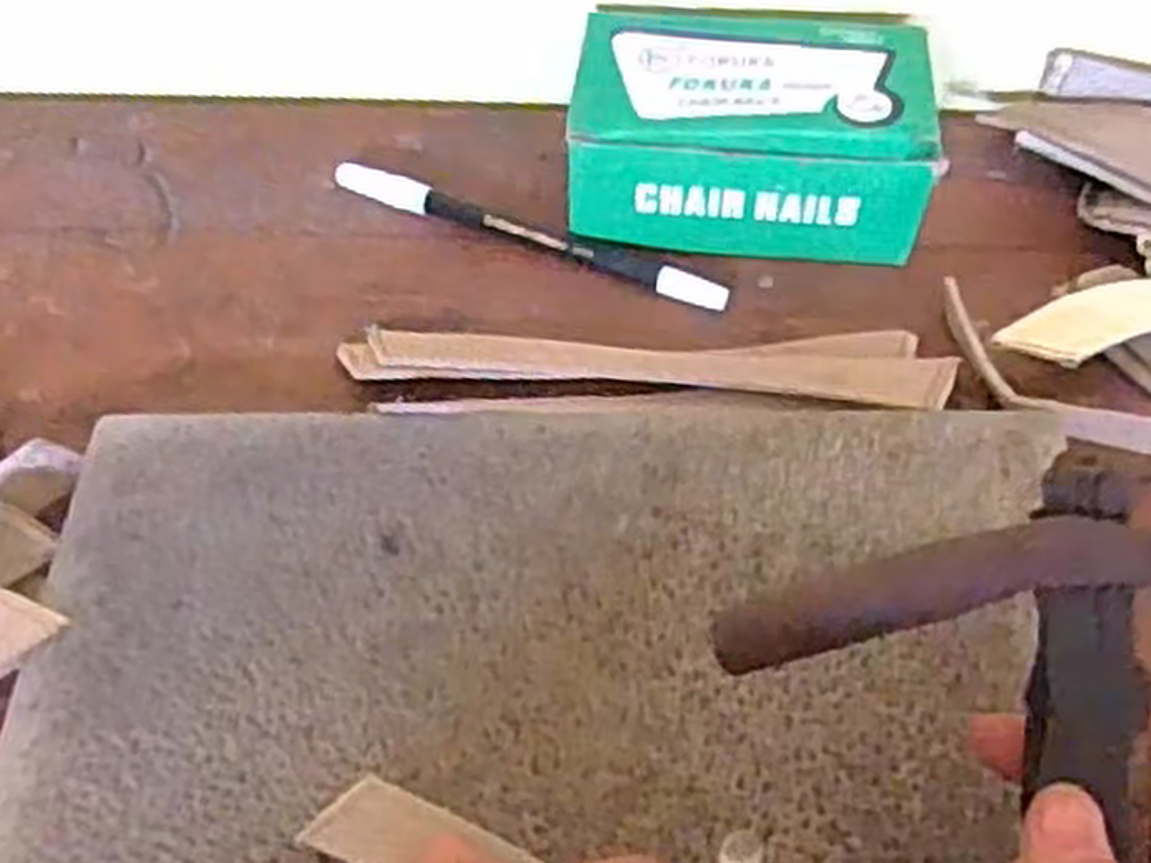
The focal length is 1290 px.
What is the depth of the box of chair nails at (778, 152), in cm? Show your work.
Opposite edges: (564, 136), (941, 136)
Real span parallel to the image plane ~ 13.1 cm
Apparent span = 941 - 564 = 377 px
Distance from the camera = focal length * real span / apparent span = 1290 * 13.1 / 377 = 44.8 cm
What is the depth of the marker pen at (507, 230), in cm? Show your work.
Opposite edges: (335, 173), (728, 300)
Real span parallel to the image plane ~ 14.2 cm
Apparent span = sqrt((728 - 335)**2 + (300 - 173)**2) = 413 px
Distance from the camera = focal length * real span / apparent span = 1290 * 14.2 / 413 = 44.4 cm
